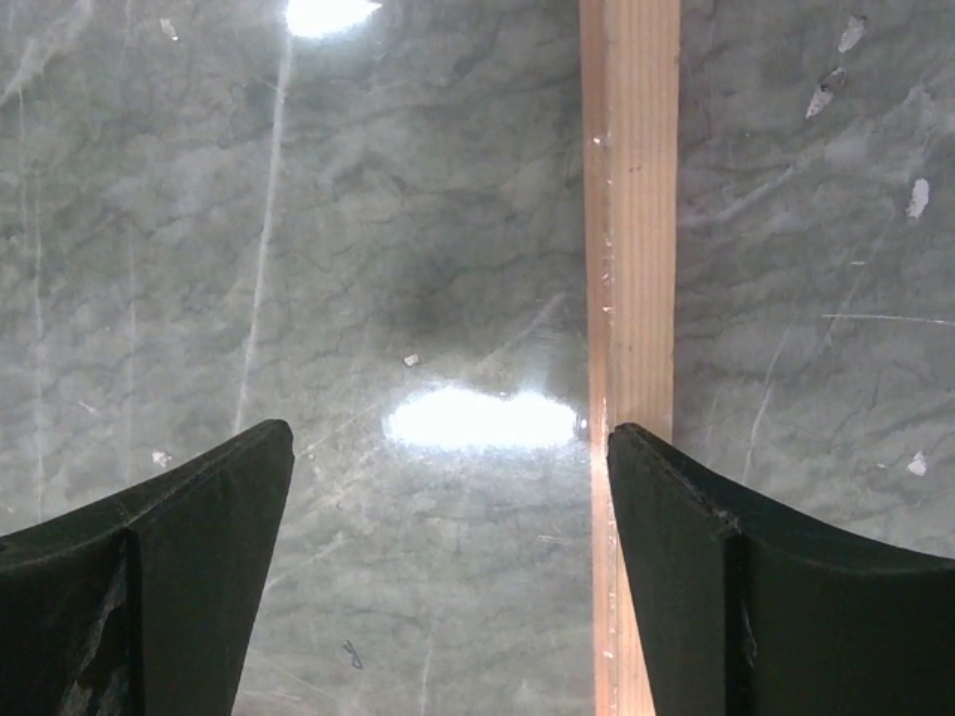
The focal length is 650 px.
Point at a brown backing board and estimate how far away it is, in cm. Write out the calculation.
Location: (636, 245)
Edges: (590, 358), (672, 358)
Size in the image = 672 − 590 = 82 px
True size ≈ 2.1 cm
Depth = focal length × true size / size in the image = 650 × 2.1 / 82 = 16.6 cm
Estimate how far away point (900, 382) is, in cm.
15.8
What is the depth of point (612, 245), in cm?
15.8
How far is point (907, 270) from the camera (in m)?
0.149
